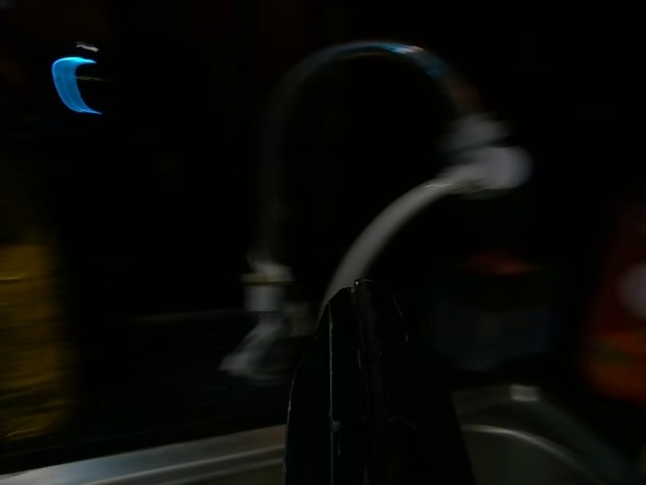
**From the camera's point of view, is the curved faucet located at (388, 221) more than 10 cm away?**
yes

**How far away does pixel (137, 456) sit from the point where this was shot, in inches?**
The camera is 12.0 in from pixel (137, 456).

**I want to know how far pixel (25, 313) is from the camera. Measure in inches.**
The depth is 11.6 in.

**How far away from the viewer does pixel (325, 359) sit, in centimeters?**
That's 7.6 cm.

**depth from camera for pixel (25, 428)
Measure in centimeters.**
Maybe 30.9 cm.

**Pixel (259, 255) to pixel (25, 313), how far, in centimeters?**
About 17.5 cm, straight-line.

